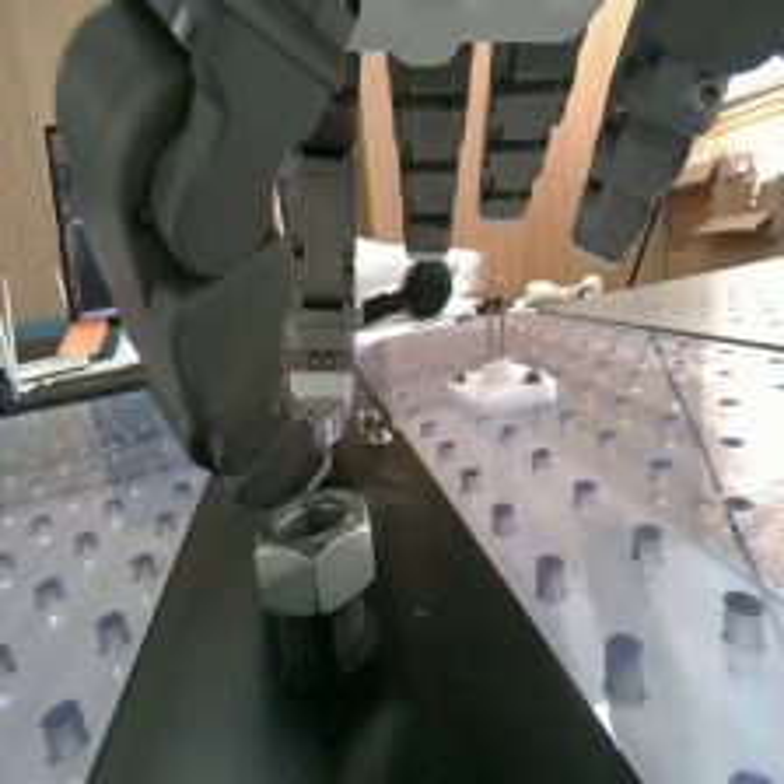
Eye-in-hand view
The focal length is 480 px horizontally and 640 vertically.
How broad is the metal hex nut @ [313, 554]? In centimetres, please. 1.8
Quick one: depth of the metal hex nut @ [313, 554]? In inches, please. 2.8
